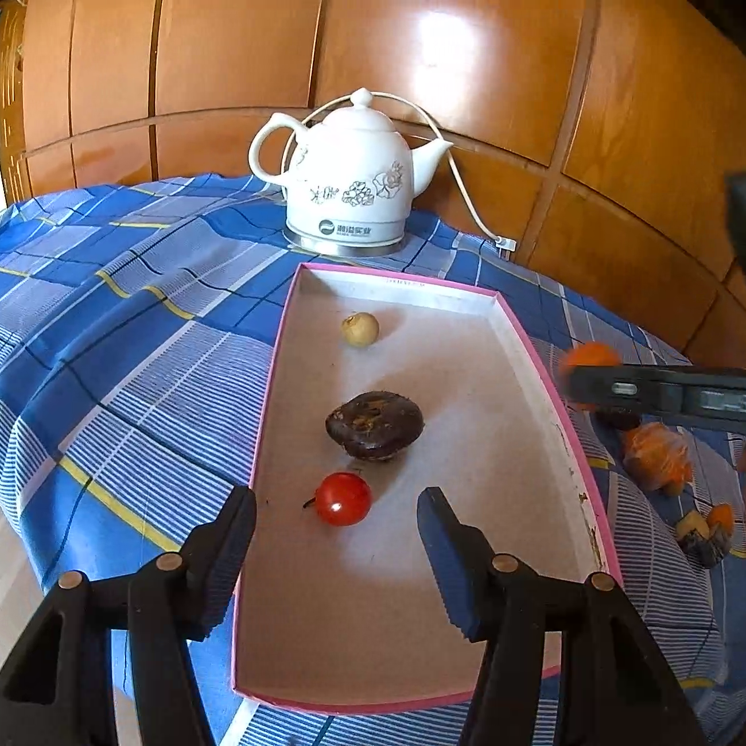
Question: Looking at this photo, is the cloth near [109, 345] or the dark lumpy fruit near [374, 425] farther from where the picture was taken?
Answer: The cloth

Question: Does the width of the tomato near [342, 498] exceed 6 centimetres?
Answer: No

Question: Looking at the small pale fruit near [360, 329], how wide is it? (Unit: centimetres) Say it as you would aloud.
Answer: Three centimetres

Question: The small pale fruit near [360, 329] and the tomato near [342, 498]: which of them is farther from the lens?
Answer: The small pale fruit

